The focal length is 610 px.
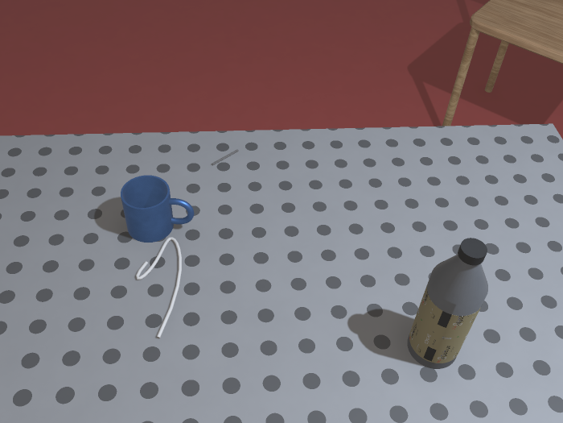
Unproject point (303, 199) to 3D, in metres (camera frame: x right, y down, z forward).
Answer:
(0.037, -0.020, 1.034)

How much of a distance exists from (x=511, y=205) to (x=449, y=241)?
5.92 inches

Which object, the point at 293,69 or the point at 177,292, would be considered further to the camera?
the point at 293,69

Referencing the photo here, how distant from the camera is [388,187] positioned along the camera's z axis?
106.3cm

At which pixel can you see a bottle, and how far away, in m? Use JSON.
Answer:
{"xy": [449, 306], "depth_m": 0.726}

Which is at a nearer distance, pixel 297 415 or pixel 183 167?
pixel 297 415

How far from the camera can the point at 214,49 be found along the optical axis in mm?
2512

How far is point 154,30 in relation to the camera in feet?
8.51

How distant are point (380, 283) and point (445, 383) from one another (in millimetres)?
176

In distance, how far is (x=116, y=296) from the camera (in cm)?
88.1

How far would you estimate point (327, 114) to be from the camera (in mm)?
2245

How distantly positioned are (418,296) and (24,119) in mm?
1724

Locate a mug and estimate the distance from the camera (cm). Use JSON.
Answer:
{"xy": [154, 217], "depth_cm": 91.6}

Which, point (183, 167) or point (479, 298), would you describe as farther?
point (183, 167)

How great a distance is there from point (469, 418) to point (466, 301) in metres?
0.17

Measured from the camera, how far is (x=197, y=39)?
8.390 feet

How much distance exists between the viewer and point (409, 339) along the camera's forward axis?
835 mm

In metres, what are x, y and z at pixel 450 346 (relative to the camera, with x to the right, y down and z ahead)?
(0.217, 0.173, 0.784)

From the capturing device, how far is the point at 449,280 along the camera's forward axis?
0.72 metres
